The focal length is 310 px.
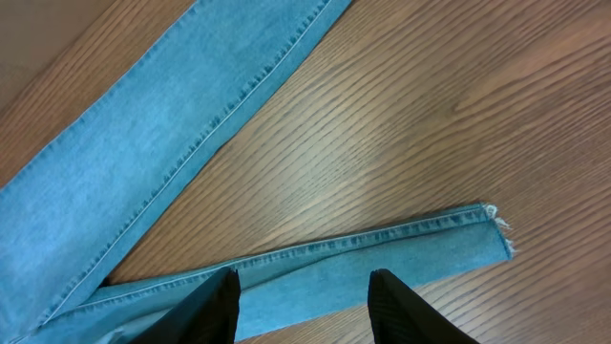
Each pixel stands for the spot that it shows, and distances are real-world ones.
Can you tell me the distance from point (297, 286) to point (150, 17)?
399 mm

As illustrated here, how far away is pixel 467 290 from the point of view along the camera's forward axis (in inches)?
14.38

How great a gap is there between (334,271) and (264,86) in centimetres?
24.4

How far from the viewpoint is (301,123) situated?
0.386 meters

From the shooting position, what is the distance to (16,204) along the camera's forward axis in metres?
0.473

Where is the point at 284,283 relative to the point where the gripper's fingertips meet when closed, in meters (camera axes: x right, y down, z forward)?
(-0.022, 0.104, 0.286)

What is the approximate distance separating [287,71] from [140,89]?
0.679 ft

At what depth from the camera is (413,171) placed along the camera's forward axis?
36.6 centimetres

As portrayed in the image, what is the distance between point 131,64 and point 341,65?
0.937ft

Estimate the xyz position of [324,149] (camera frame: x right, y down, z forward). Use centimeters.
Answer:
(2.6, -2.6, 38.3)

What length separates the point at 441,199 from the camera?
1.189 ft

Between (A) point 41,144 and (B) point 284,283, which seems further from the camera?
(A) point 41,144

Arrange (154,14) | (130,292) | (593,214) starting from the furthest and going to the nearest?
(130,292) → (154,14) → (593,214)

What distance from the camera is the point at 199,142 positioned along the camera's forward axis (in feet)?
1.348

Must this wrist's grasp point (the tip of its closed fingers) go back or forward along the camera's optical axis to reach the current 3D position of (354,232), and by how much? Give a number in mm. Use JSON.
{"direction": "forward", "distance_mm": 290}

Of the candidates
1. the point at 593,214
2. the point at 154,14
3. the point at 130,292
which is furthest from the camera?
the point at 130,292

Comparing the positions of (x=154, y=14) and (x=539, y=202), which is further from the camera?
(x=154, y=14)

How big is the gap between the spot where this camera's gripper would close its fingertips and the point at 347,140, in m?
0.296

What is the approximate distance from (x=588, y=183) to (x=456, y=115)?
0.157 metres

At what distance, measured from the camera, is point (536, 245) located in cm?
34.8

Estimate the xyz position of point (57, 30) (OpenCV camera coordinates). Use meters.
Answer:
(-0.322, -0.185, 0.403)

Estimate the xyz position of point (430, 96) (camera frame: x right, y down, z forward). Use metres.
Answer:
(0.147, -0.086, 0.357)

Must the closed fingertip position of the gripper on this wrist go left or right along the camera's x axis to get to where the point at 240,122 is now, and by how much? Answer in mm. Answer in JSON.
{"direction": "left", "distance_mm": 80}

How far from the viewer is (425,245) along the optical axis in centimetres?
35.8

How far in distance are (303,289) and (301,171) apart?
0.474 ft

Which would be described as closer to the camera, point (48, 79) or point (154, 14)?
point (154, 14)

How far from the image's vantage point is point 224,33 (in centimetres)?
39.4
